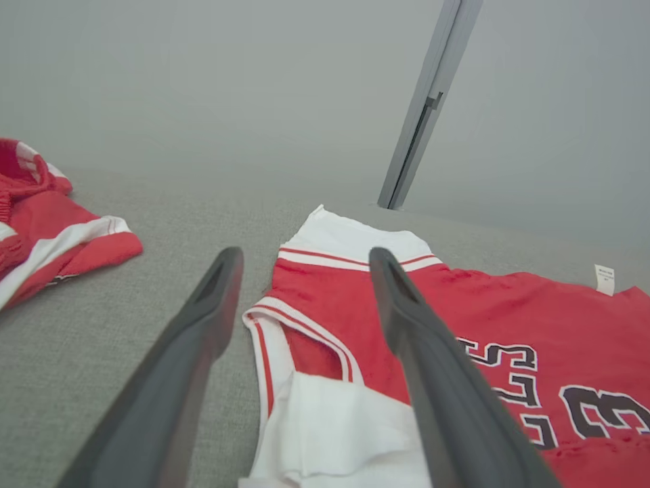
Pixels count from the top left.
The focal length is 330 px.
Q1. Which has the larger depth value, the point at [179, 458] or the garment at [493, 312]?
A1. That's the garment at [493, 312].

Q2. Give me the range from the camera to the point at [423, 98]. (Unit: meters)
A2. Approximately 0.661 meters.

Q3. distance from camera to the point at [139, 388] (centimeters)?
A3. The depth is 6.1 centimeters.

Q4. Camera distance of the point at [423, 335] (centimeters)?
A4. Depth: 7.5 centimeters.

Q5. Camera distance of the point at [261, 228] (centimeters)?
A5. Maybe 35.1 centimeters.

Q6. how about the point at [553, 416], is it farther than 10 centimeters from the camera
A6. yes

